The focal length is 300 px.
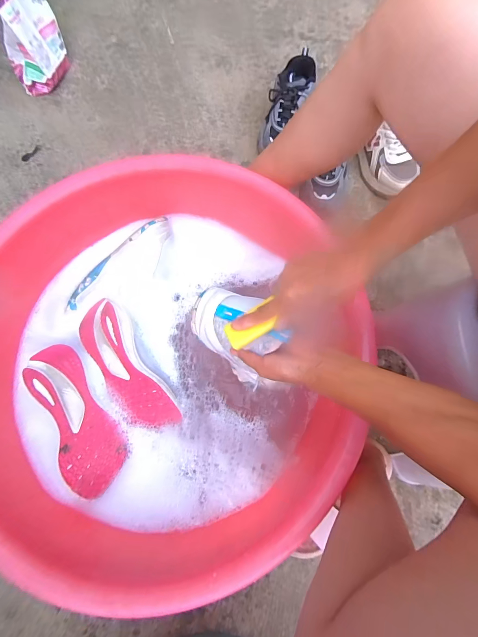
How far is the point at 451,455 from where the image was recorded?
24.9 centimetres

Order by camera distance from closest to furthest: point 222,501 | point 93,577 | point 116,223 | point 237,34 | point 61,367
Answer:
1. point 93,577
2. point 222,501
3. point 61,367
4. point 116,223
5. point 237,34

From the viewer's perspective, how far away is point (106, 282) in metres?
0.600

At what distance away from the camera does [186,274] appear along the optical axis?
0.623 meters

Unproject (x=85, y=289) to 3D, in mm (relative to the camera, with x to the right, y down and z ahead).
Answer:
(-305, -58, 598)

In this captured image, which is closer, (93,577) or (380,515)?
(380,515)

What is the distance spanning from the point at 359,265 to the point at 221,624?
0.636m

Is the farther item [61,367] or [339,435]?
[61,367]

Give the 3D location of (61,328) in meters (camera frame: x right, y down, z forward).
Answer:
(-0.354, 0.019, 0.602)

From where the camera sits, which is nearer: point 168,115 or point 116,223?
point 116,223

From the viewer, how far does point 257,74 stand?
897 millimetres

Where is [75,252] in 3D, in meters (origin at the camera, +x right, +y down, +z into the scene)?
(-0.344, -0.138, 0.635)

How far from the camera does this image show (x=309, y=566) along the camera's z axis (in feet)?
1.725

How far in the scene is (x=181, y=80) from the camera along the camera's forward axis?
893mm

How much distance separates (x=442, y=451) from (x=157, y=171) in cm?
58.9

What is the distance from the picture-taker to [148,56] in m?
0.927

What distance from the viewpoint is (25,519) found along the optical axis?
451 millimetres

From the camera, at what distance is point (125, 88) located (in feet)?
2.920

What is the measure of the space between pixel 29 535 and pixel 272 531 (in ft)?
1.135

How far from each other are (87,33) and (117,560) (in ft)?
4.598

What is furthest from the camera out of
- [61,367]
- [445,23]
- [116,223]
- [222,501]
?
[116,223]

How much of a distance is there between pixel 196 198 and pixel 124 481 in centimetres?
54.1

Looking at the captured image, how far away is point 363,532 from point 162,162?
2.066 ft
